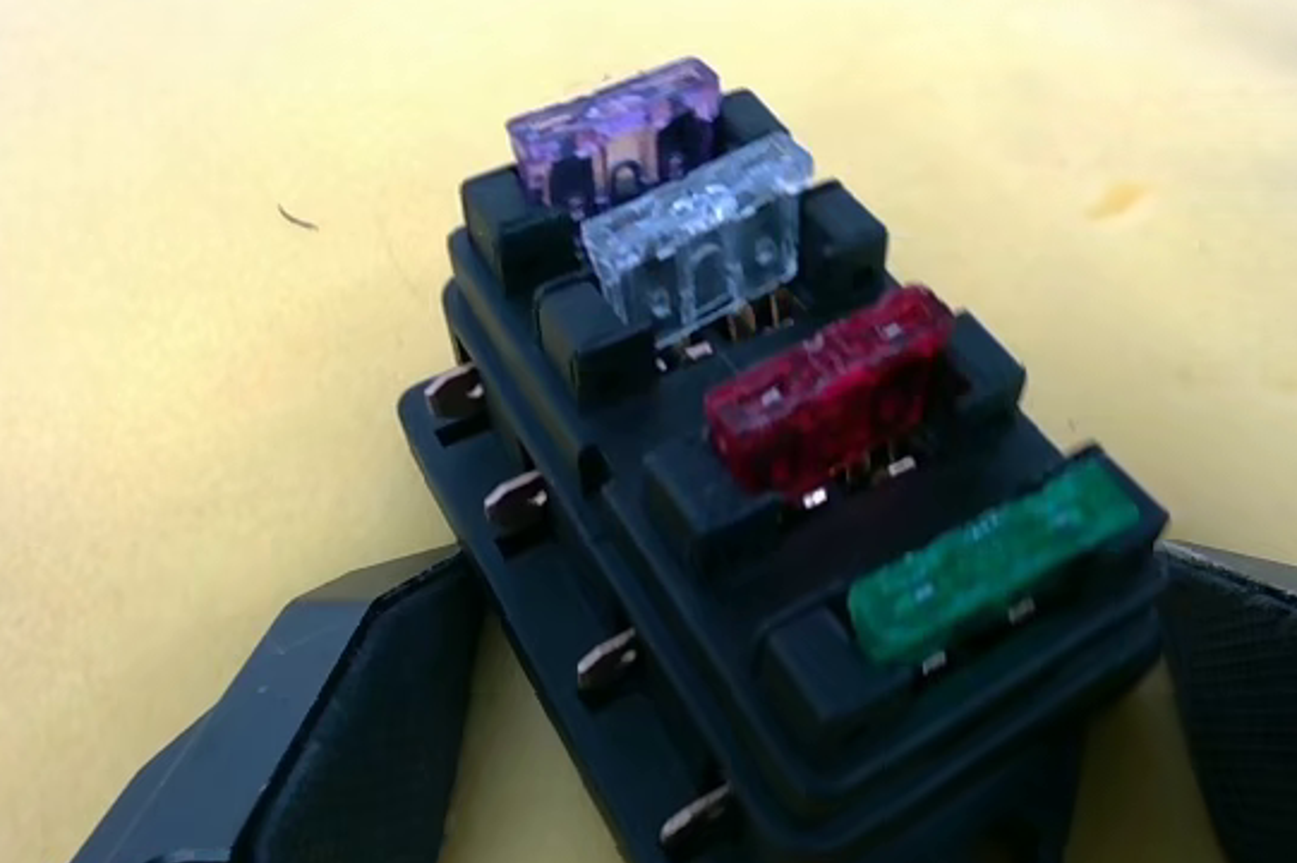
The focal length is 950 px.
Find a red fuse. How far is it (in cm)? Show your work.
Pixel: (840, 394)
Edge pixels: (810, 338), (871, 449)
Size in the image = √((871 − 810)² + (449 − 338)²) = 127 px
True size ≈ 1.1 cm
Distance = focal length × true size / size in the image = 950 × 1.1 / 127 = 8.2 cm
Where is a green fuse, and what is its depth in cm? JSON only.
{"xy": [962, 583], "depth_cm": 6.9}
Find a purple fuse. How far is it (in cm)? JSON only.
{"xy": [590, 152], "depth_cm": 8.9}
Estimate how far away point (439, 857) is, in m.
0.09
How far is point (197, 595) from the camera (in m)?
0.10
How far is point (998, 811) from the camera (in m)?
0.08
